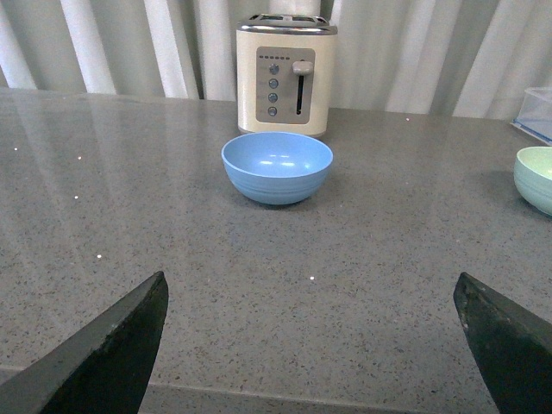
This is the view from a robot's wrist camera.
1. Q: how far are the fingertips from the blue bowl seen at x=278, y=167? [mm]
406 mm
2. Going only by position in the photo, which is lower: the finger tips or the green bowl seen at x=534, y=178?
The finger tips
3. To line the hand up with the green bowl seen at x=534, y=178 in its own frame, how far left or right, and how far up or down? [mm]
Right: 302 mm / down: 101 mm
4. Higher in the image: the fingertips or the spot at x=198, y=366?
The fingertips
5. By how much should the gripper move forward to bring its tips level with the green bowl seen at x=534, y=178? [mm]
296 mm
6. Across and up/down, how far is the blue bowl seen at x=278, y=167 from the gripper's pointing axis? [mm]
Left: 5 mm / down: 124 mm
